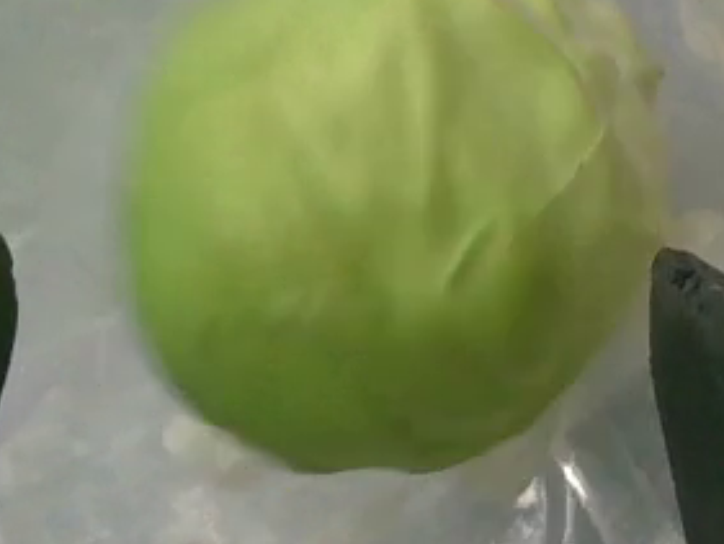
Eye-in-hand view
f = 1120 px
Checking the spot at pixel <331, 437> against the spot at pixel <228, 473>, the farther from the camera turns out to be the spot at pixel <228, 473>.
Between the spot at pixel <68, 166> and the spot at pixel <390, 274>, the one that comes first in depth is the spot at pixel <390, 274>.
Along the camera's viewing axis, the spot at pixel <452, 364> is 18 centimeters out.
